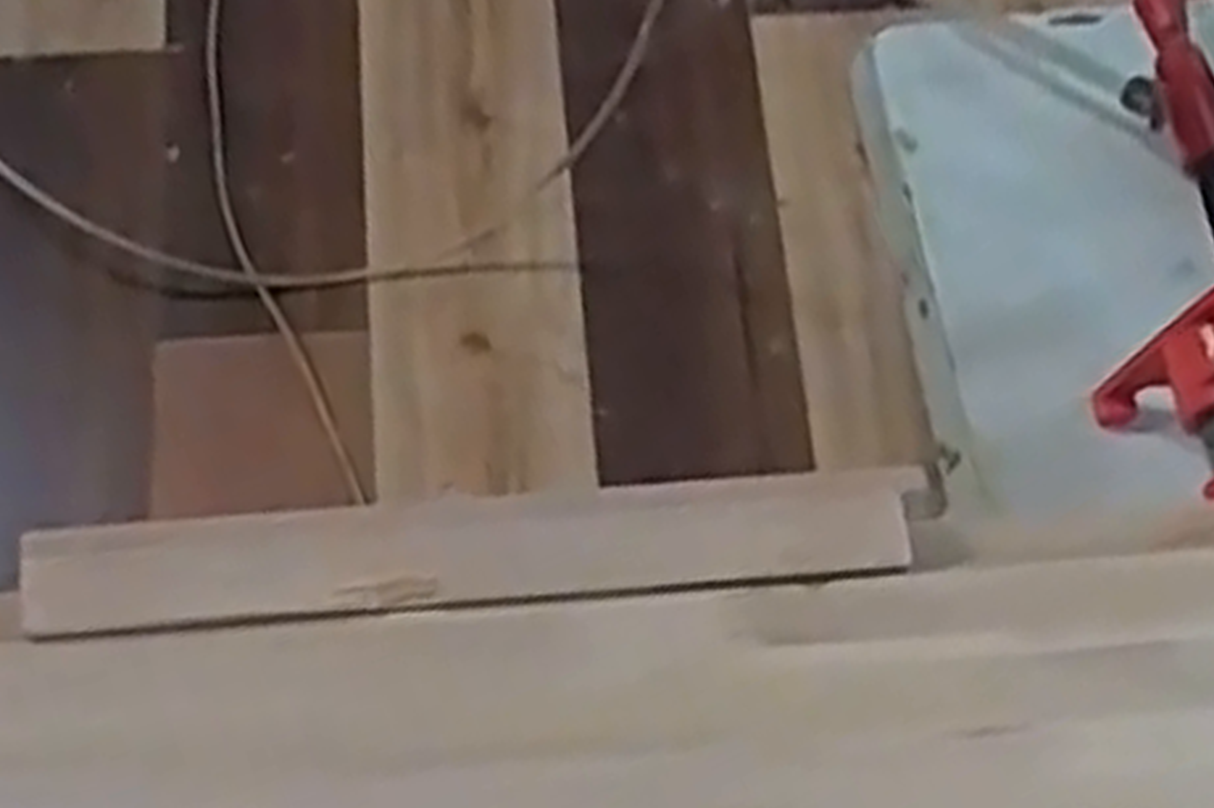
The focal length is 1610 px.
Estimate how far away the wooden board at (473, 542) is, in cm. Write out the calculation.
Endpoints: (18, 587), (911, 520)
True size ≈ 27.6 cm
Apparent size = sqrt((911 - 18)^2 + (587 - 520)^2) = 896 px
Depth = focal length * true size / apparent size = 1610 * 27.6 / 896 = 49.6 cm
